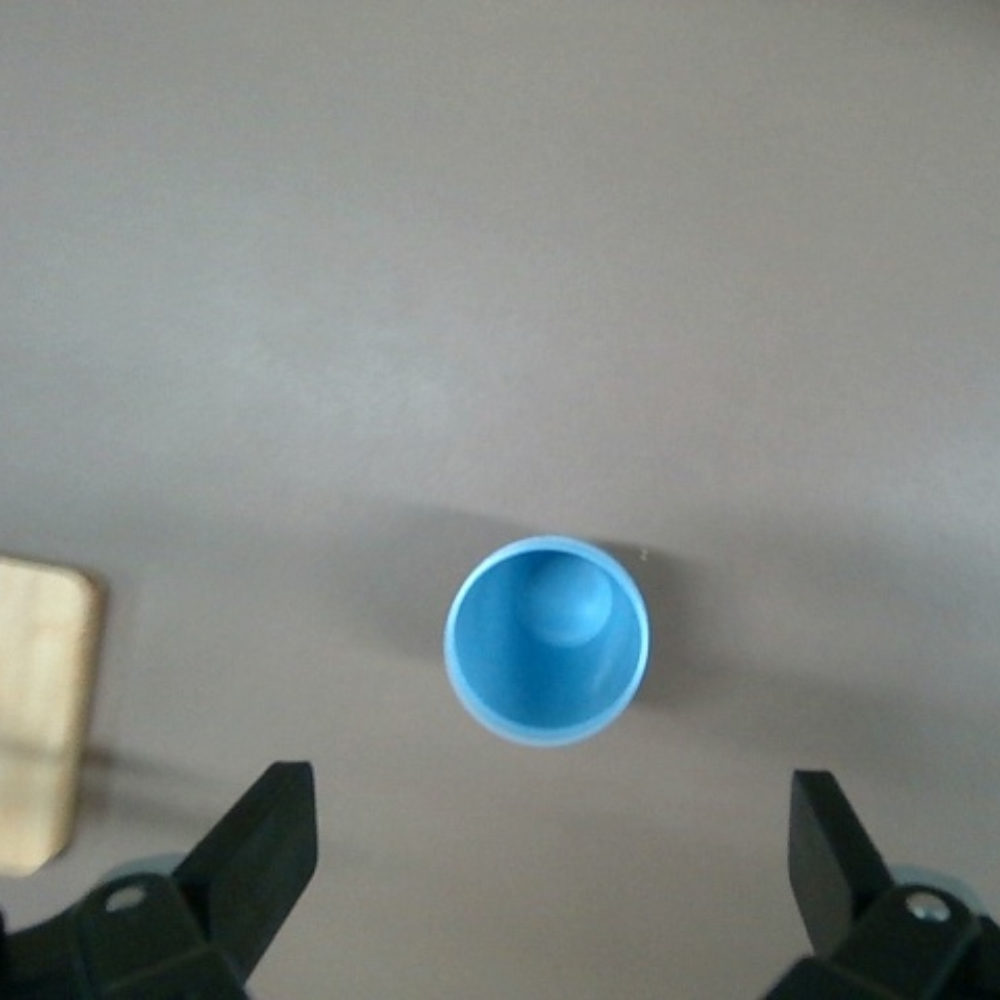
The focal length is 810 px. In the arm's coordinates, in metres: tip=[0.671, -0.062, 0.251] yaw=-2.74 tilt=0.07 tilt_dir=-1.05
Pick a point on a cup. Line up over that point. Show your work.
Cup: at (548, 619)
Going straight down, the gripper lands at: (590, 622)
Error right in the picture ≈ -0.021 m
Error up in the picture ≈ 0.001 m
Picture right, in the arm's axes = (cos(yaw), sin(yaw)) = (cos(-2.74), sin(-2.74)) = (-0.920, -0.391)
Picture up, in the arm's axes = (-sin(yaw), cos(yaw)) = (0.391, -0.920)
Move = error right × picture right + error up × picture up = -0.021 × (-0.920, -0.391) + 0.001 × (0.391, -0.920) = (0.020, 0.007) m
New position = tip + move = (0.671, -0.062) + (0.020, 0.007) = (0.691, -0.055) m
Distance to move = √(0.020² + 0.007²) = 0.021 m
Lined up to begin with (within 0.02 m)? 0.021 ≥ 0.02, so no
